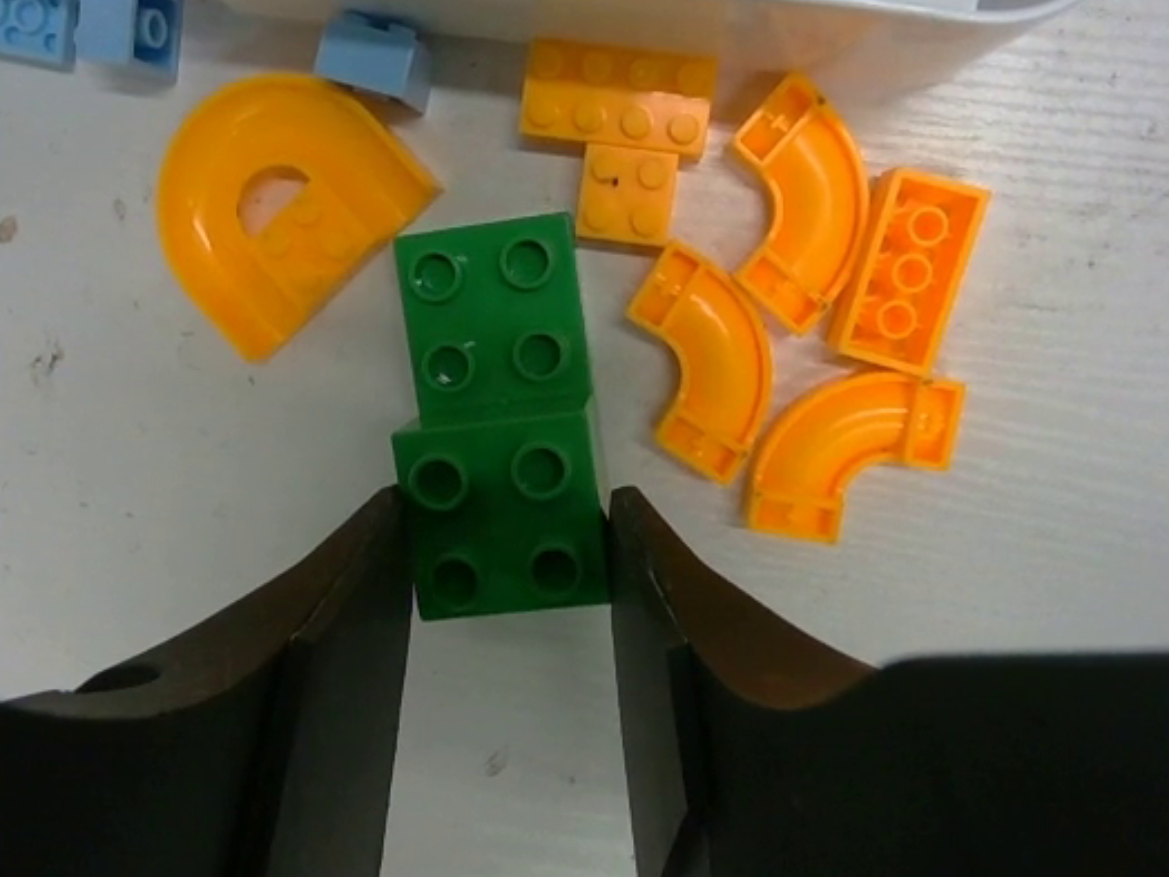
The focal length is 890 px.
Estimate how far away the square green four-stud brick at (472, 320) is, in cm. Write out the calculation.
Actual size ≈ 3.0 cm
Edges: (407, 329), (580, 306)
Size in pixels = √((580 - 407)² + (329 - 306)²) = 175 px
Distance = focal length · actual size / size in pixels = 890 · 3.0 / 175 = 15.3 cm
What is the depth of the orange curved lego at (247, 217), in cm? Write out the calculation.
Actual size ≈ 4.7 cm
Edges: (182, 281), (363, 107)
Size in pixels = √((363 - 182)² + (281 - 107)²) = 251 px
Distance = focal length · actual size / size in pixels = 890 · 4.7 / 251 = 16.7 cm
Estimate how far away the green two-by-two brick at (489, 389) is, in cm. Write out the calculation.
Actual size ≈ 6.4 cm
Edges: (475, 225), (509, 610)
Size in pixels = √((509 - 475)² + (610 - 225)²) = 386 px
Distance = focal length · actual size / size in pixels = 890 · 6.4 / 386 = 14.8 cm
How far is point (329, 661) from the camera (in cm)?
8.6
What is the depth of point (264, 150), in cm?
15.6
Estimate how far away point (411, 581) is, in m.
0.136
